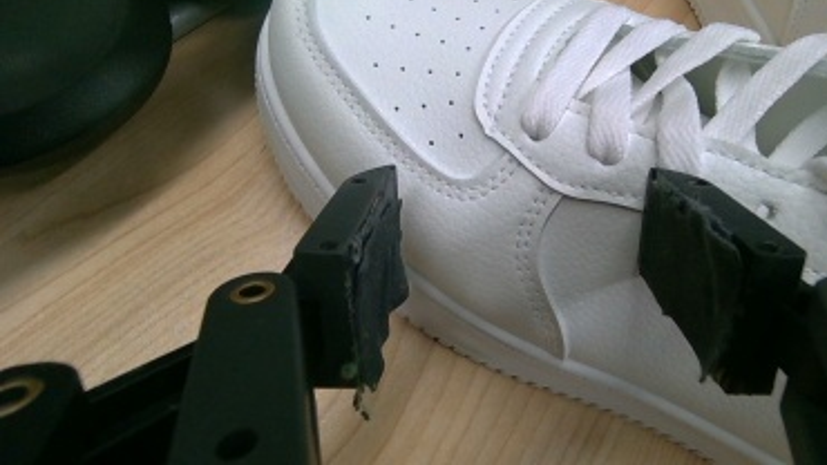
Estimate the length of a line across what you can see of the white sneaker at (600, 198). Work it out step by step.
True size ≈ 10.5 cm
Endpoints: (563, 391), (636, 14)
Size in the image = √((636 − 563)² + (391 − 14)²) = 384 px
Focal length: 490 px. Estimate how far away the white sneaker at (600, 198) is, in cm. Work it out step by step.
Depth = focal length × true size ÷ size in the image = 490 × 10.5 ÷ 384 = 13.4 cm
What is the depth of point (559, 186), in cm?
10.9
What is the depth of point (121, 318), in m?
0.135
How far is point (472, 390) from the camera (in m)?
0.147
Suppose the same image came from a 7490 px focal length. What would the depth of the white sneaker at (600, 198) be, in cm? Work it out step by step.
Depth = focal length × true size ÷ size in the image = 7490 × 10.5 ÷ 384 = 204.8 cm
